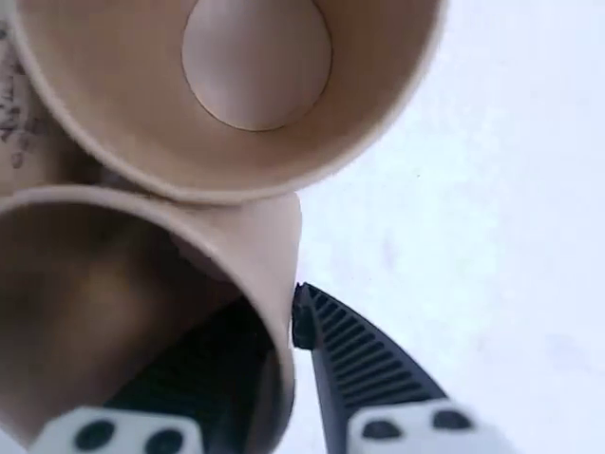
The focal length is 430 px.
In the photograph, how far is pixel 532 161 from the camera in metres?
0.175

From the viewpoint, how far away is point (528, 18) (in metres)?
0.159

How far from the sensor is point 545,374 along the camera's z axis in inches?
8.35

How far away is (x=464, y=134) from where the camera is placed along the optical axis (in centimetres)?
17.1

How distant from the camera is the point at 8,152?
10.1cm

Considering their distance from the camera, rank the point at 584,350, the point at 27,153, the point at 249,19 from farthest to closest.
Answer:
the point at 584,350 → the point at 249,19 → the point at 27,153

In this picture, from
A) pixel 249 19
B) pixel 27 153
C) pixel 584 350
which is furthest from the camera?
pixel 584 350

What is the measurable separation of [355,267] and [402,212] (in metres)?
0.031

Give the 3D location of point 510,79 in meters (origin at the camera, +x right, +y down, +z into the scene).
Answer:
(0.081, -0.057, 0.165)

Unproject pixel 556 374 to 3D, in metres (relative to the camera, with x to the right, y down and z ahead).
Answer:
(0.127, 0.074, 0.212)

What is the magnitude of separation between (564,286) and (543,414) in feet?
0.248

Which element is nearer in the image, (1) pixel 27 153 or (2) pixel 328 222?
(1) pixel 27 153

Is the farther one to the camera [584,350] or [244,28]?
[584,350]

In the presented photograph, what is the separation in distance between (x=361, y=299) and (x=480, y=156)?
0.080 metres

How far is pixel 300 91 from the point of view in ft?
0.535

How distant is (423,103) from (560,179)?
68 millimetres

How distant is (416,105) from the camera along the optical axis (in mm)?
167

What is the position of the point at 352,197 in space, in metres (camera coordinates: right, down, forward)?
(0.021, -0.012, 0.177)

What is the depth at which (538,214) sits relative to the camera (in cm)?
18.2

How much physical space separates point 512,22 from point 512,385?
168mm

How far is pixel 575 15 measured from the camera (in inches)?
6.27

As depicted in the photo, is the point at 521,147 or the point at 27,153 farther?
the point at 521,147
